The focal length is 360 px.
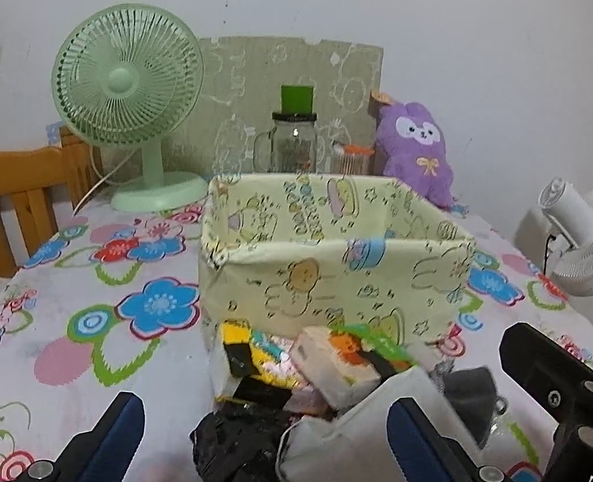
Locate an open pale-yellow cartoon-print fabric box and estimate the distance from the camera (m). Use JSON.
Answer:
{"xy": [336, 272], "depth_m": 0.225}

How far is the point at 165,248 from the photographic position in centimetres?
41.6

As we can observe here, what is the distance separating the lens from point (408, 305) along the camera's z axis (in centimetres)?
25.4

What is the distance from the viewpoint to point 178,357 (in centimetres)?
25.3

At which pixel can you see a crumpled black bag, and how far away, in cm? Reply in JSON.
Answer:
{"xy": [249, 477], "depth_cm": 13.4}

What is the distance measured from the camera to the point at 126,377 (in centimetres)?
22.9

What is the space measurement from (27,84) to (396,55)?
2.451 ft

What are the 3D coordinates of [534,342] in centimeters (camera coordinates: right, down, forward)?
(7.8, 2.9, 9.5)

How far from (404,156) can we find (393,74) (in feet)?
0.643

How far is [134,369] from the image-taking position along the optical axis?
23.7 centimetres

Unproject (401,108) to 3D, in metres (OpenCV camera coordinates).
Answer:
(0.205, -0.263, 0.648)

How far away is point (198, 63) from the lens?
1.428 ft

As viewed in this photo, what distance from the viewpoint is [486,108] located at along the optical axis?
2.276ft

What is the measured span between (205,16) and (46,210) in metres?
0.516

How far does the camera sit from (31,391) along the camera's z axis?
0.199 m

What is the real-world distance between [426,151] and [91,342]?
0.584 meters

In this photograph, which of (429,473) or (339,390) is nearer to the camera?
(429,473)

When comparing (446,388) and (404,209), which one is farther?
(404,209)

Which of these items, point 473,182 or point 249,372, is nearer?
point 249,372
